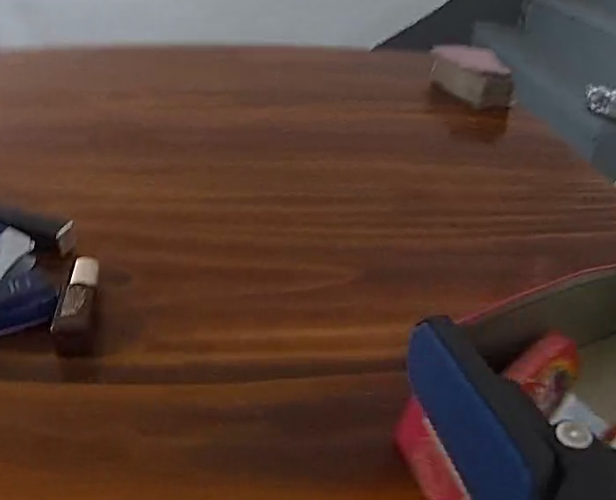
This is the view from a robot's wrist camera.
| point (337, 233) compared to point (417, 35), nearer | Point (337, 233). |
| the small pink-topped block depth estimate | 59.3 cm. |
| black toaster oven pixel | Black toaster oven not visible. |
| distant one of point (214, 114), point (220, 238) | Point (214, 114). |
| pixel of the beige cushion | Not in the image. |
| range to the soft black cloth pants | Not visible. |
